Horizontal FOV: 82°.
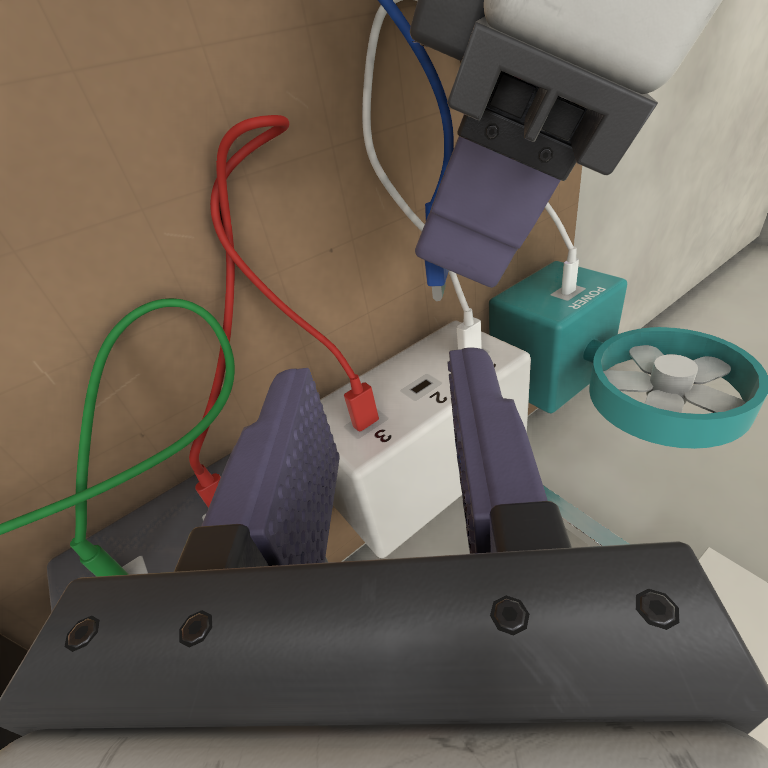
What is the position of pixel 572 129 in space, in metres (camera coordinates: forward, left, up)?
(0.143, -0.061, 0.083)

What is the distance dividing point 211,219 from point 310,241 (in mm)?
55

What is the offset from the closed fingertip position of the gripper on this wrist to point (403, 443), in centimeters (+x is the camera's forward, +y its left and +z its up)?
(12.3, -1.0, -2.7)

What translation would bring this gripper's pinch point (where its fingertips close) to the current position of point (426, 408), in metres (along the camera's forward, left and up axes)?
(0.140, -0.025, -0.008)

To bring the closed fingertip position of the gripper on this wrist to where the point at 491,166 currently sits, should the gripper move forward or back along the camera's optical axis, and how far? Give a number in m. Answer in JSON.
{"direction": "forward", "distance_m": 0.027}

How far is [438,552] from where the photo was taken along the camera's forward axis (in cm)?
40.9

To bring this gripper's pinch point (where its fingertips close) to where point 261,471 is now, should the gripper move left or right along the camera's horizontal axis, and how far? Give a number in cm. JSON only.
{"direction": "left", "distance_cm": 2.7}

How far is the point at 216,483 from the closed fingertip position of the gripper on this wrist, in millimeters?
127

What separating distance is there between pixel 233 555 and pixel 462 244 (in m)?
0.15

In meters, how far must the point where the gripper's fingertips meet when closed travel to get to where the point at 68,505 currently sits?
0.14

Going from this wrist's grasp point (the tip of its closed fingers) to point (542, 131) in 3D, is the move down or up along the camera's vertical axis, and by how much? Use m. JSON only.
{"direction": "up", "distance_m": 0.092}

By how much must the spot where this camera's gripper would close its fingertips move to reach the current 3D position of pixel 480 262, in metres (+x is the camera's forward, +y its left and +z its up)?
(0.053, -0.039, 0.058)

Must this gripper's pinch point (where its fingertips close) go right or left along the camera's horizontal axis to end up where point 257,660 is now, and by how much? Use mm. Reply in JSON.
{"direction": "left", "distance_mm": 18}

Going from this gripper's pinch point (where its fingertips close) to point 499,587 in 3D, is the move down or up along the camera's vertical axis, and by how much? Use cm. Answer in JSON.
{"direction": "down", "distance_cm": 2.0}

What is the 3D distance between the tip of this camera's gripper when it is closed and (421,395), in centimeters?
15.2

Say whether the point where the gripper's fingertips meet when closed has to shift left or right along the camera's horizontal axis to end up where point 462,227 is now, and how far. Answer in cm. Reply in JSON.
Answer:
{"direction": "right", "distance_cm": 3.0}

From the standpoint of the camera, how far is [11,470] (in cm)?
20.4

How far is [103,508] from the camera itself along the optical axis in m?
0.24

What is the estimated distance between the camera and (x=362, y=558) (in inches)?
16.42

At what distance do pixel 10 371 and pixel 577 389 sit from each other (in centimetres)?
37.6
